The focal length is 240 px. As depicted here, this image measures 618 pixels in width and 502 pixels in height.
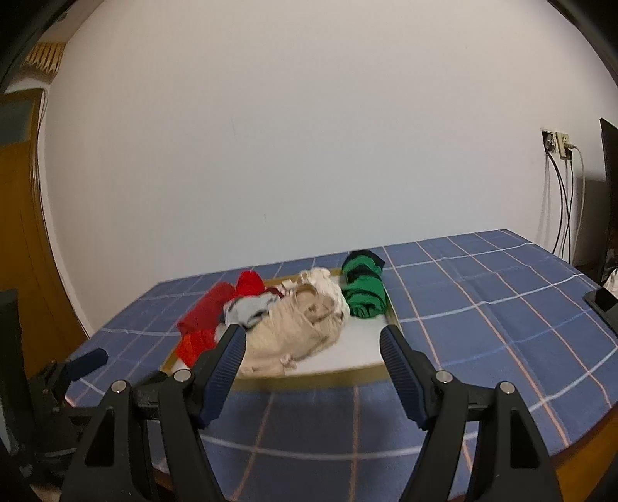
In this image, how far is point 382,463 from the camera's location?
0.397 feet

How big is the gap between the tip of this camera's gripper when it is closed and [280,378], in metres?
0.114

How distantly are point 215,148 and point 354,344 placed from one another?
524 mm

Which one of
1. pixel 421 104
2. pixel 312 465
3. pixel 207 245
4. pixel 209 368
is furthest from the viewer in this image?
pixel 207 245

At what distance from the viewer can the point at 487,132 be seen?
39.9 centimetres

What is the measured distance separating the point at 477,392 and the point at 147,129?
0.807 meters

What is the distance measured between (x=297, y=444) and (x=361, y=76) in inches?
24.23

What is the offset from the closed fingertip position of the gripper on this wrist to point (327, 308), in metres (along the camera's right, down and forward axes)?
(0.018, 0.012, 0.128)

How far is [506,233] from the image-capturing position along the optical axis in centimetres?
47.2

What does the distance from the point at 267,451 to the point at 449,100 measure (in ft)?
2.242

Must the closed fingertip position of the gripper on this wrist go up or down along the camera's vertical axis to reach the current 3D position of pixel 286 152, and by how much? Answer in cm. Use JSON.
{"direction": "up", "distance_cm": 28.4}

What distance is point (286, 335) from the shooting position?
0.780 ft

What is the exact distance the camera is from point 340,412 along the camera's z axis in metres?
0.181

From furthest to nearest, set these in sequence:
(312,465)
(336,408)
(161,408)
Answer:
(336,408) → (312,465) → (161,408)

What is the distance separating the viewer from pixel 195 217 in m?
0.586

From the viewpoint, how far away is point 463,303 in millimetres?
283

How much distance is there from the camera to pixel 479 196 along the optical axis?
478mm

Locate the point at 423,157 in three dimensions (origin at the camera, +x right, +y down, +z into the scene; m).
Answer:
(0.257, -0.242, 0.461)

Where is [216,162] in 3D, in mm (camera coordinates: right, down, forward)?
(-229, -248, 516)

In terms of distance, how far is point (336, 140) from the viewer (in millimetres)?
467

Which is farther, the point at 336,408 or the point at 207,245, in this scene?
the point at 207,245

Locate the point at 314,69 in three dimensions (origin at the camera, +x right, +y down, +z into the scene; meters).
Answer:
(0.010, -0.422, 0.392)

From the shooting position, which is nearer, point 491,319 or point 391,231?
point 491,319

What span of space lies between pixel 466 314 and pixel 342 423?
21.0 cm

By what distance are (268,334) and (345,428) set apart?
0.405 feet

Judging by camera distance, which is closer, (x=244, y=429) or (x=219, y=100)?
(x=244, y=429)

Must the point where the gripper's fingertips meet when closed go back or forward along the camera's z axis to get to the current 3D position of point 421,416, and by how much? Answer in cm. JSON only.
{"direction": "back", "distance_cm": 7.2}
